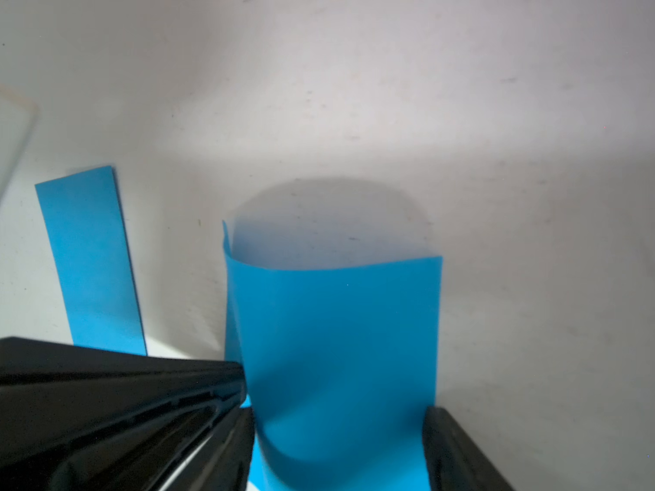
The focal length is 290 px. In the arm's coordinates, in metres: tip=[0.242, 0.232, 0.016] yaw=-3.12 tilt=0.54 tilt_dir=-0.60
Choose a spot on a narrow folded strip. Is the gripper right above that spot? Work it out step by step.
Narrow folded strip: at (90, 261)
Spot straight below the gripper: (338, 419)
Offset right in the image ≈ -0.167 m
Offset up in the image ≈ 0.035 m
Image right, in the arm's axes = (cos(yaw), sin(yaw)) = (cos(-3.12), sin(-3.12)) = (-1.000, -0.022)
Image up, in the arm's axes = (-sin(yaw), cos(yaw)) = (0.022, -1.000)
Move = offset right × image right + offset up × image up = -0.167 × (-1.000, -0.022) + 0.035 × (0.022, -1.000) = (0.168, -0.031) m
Goal = tip + move = (0.242, 0.232) + (0.168, -0.031) = (0.410, 0.201) m
Length of the move = √(0.168² + (-0.031)²) = 0.171 m
Lined up (within 0.02 m)? 0.171 ≥ 0.02, so no
